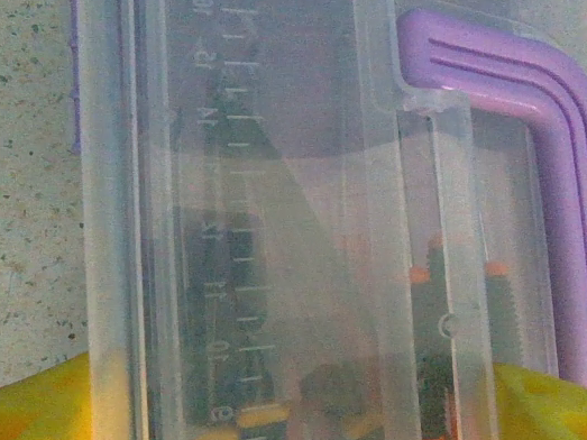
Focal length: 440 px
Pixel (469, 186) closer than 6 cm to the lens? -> nope
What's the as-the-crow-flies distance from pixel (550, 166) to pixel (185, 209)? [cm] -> 9.9 cm
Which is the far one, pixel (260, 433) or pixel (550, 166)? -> pixel (550, 166)
